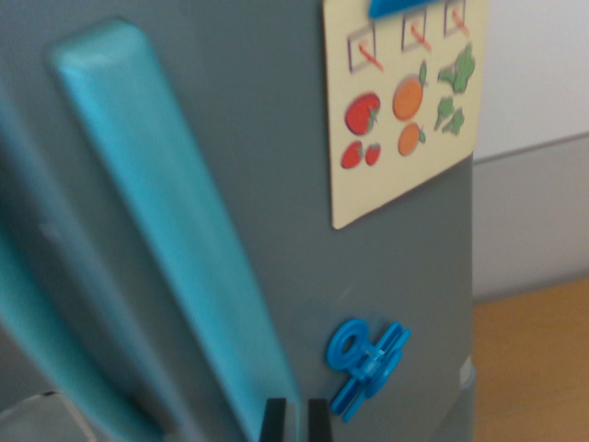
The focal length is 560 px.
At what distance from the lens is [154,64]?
11.8 centimetres

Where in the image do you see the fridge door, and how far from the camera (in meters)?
(276, 230), 0.178 meters

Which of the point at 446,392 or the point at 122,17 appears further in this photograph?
the point at 446,392

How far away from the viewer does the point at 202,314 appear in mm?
145

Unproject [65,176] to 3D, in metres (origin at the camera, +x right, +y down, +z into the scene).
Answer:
(-0.051, -0.011, 0.124)

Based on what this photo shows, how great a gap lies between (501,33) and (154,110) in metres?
0.387

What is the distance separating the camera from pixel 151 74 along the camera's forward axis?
0.117m

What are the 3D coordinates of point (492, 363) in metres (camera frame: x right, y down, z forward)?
(0.188, 0.131, 0.548)

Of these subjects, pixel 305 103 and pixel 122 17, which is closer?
pixel 122 17

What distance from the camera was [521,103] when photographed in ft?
1.549

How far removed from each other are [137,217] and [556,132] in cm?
44.7

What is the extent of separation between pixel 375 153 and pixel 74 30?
10.7 cm

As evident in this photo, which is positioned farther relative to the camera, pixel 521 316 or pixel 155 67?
pixel 521 316

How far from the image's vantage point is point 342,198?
194mm

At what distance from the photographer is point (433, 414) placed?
0.322 meters

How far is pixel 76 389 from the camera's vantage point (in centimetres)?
24.8

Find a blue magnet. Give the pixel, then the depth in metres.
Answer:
[366, 364], 0.231 metres

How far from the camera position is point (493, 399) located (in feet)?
1.706

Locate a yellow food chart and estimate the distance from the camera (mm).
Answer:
(400,110), 191 mm

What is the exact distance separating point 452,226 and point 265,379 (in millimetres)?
134
